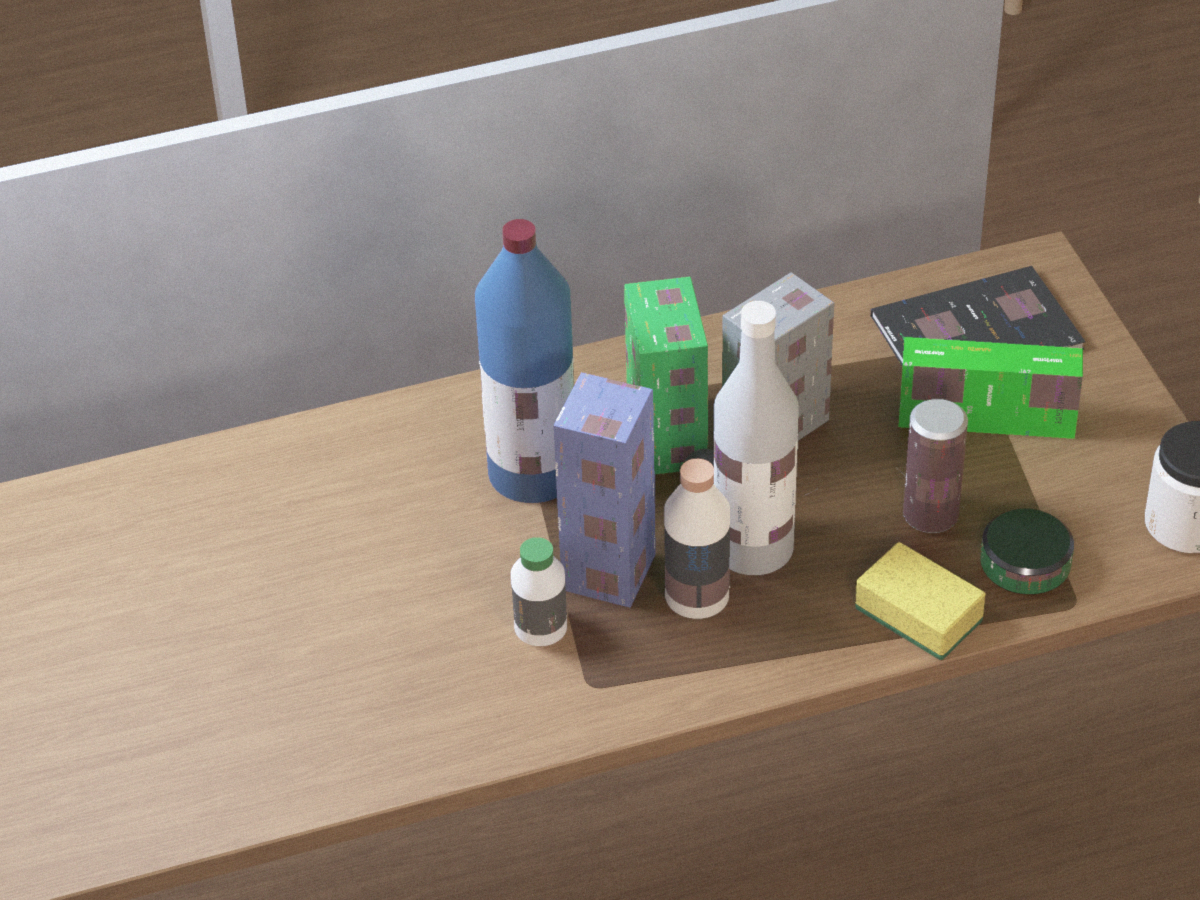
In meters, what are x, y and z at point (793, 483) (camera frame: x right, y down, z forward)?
(0.178, 0.031, 2.611)

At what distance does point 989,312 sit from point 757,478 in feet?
1.456

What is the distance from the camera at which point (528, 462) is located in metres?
2.700

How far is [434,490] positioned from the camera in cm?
275.7

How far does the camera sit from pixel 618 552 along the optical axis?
102.09 inches

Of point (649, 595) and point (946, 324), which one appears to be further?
point (946, 324)

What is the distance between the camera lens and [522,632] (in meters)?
2.610

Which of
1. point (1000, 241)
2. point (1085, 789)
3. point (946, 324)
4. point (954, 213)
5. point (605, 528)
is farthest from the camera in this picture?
point (1000, 241)

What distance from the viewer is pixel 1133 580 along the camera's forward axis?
8.704ft

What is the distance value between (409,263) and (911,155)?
57.7 cm

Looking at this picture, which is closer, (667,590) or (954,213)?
(667,590)

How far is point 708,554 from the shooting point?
2571 millimetres

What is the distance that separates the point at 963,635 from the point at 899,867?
0.848 metres

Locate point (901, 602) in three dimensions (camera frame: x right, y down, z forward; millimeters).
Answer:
(275, 139, 2587)

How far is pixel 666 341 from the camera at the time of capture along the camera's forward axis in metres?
2.654

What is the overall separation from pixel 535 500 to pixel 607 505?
0.647ft

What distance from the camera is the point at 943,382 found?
2749mm
